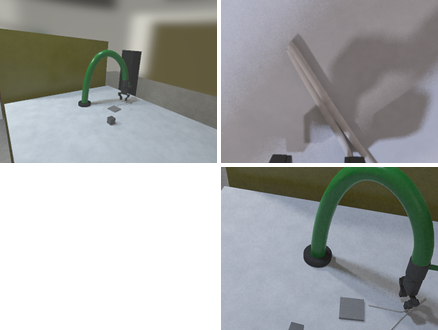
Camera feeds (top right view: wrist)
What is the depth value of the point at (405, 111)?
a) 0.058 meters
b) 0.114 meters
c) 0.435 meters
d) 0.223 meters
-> b
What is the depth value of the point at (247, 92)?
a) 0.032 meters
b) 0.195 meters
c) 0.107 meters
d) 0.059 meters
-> c
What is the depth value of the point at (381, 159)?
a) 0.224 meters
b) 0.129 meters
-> b
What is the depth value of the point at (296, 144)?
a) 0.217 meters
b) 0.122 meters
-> b
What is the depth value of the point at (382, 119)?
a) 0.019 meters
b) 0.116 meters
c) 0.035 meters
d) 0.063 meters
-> b
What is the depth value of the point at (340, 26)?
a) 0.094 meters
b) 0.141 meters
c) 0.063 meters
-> a
